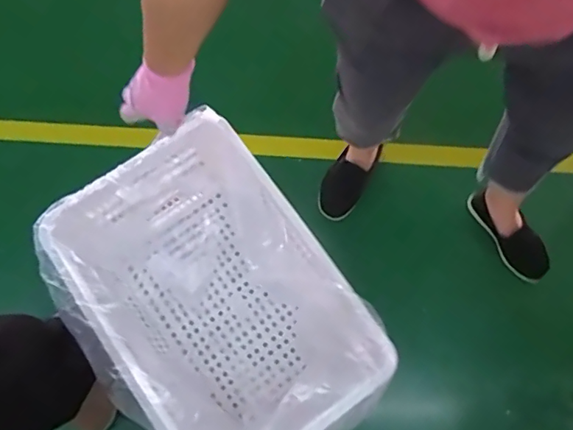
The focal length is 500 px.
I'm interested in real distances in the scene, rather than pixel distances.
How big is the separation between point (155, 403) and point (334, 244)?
1.745 ft

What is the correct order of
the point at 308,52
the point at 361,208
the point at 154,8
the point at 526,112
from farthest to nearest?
the point at 361,208 → the point at 308,52 → the point at 526,112 → the point at 154,8

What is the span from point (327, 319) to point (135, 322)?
0.401 meters

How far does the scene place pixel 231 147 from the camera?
919 millimetres

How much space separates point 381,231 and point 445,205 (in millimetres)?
157

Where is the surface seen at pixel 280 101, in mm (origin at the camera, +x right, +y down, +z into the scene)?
(-10, -239, 1075)

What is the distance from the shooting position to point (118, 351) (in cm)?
79.7

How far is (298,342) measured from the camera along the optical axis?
1075 millimetres

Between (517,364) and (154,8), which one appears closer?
(154,8)

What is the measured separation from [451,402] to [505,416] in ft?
0.387

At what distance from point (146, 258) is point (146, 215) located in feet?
0.318

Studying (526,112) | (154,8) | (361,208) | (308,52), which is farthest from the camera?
(361,208)

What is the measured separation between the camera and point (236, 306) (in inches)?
44.00

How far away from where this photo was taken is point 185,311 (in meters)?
1.112

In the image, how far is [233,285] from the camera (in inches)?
44.46

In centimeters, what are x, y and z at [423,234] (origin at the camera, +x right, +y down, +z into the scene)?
(31.5, 4.5, 113.8)

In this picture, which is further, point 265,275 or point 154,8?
point 265,275

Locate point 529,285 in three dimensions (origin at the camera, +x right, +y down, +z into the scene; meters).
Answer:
(0.549, 0.159, 1.105)

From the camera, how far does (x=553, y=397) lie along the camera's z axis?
1054 mm

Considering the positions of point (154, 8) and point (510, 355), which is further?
point (510, 355)

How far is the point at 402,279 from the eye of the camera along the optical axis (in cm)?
113.2

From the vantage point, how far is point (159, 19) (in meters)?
0.484

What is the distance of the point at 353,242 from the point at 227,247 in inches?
11.30
